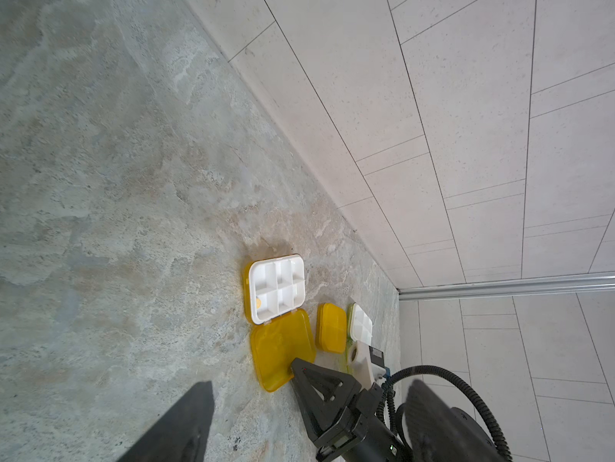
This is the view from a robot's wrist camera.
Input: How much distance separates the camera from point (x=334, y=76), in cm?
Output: It's about 36 centimeters away.
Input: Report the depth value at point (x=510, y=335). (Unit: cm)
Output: About 66 centimeters from the camera.
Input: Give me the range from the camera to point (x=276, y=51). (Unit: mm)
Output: Around 346 millimeters.
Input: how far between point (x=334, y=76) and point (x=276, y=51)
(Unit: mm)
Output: Best guess: 81 millimeters.
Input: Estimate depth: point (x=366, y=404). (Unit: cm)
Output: The camera is 28 centimeters from point (x=366, y=404).
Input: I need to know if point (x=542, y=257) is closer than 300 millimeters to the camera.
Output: No
